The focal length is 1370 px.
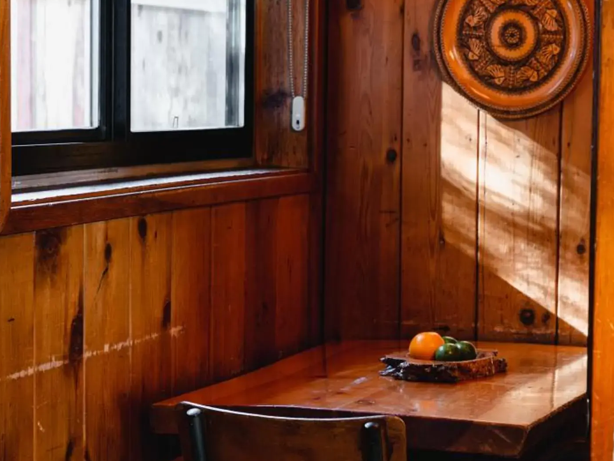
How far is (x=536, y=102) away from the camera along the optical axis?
3.43m

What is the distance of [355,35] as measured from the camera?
11.8 feet

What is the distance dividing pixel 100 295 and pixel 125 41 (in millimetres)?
625

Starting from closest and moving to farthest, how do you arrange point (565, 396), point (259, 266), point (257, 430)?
1. point (257, 430)
2. point (565, 396)
3. point (259, 266)

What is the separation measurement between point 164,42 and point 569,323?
4.00ft

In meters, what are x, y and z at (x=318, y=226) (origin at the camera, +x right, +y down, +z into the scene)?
(0.03, -0.01, 3.60)

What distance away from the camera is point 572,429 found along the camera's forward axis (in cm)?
317

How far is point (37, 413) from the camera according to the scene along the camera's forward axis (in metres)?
2.51

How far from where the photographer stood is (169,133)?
3.24m

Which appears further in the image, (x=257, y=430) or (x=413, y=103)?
(x=413, y=103)

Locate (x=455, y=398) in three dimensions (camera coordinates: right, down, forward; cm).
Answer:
(30, 34, 279)

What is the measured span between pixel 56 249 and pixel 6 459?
389 mm

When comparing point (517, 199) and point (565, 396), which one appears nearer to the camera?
point (565, 396)

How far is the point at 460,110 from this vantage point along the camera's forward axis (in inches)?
139

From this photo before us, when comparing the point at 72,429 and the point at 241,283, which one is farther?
the point at 241,283

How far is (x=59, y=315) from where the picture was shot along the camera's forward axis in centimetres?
257

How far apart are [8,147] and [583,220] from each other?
157 centimetres

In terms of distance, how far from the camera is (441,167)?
355cm

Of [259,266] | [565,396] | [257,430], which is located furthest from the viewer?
[259,266]

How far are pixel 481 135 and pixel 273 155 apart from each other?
21.0 inches

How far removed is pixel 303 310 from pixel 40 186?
1.00m

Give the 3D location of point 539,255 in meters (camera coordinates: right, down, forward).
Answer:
(0.59, 0.06, 3.47)

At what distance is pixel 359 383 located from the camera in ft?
9.80
